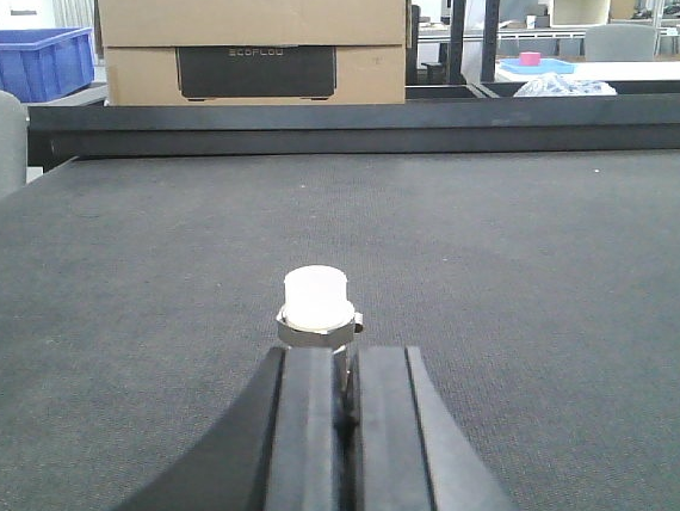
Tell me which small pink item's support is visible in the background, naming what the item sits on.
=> The pink item is on a light blue tray.
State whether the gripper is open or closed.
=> The gripper is closed, or very nearly so.
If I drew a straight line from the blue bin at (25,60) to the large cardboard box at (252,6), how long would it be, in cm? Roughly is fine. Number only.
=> 67
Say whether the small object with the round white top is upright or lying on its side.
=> It is standing upright.
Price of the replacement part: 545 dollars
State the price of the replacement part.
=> 545 dollars
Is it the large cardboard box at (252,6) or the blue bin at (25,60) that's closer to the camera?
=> large cardboard box
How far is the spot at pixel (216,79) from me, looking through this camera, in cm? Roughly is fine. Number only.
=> 88
